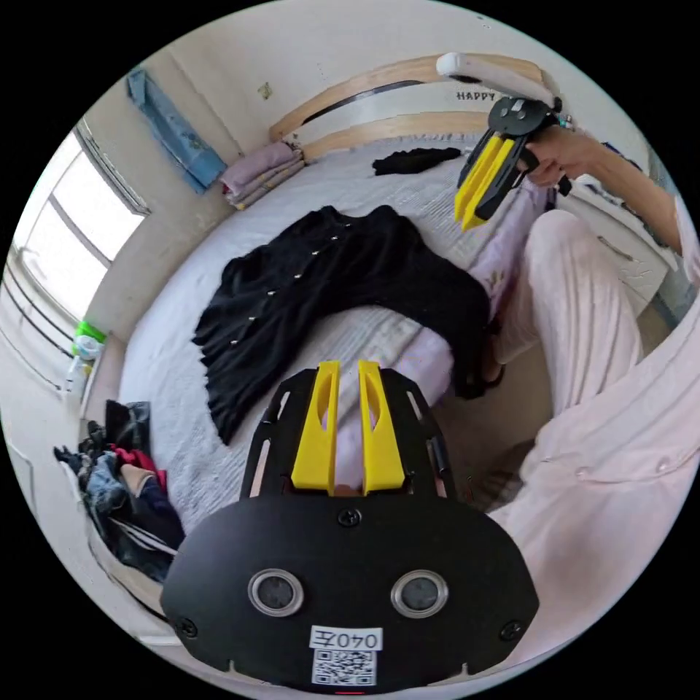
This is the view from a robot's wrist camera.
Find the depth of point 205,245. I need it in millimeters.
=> 1189 mm
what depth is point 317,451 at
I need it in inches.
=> 2.8 in
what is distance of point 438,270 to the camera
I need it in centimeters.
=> 27.8 cm
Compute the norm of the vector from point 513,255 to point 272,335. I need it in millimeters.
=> 461 mm
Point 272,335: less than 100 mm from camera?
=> no
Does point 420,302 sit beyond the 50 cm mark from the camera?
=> no
